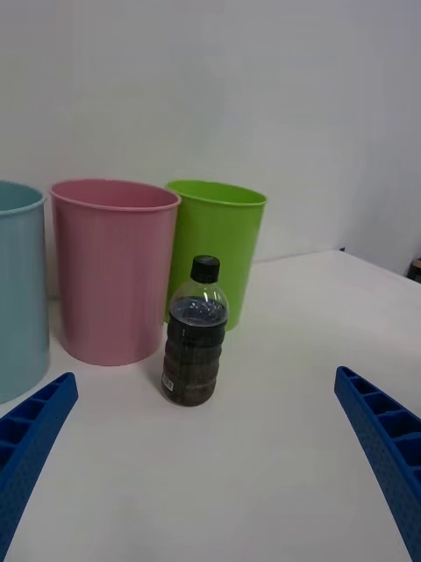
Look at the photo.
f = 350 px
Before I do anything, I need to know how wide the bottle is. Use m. approximately 0.064 meters
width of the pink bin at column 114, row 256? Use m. approximately 0.140 meters
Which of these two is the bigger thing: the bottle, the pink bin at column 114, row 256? the pink bin
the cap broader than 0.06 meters no
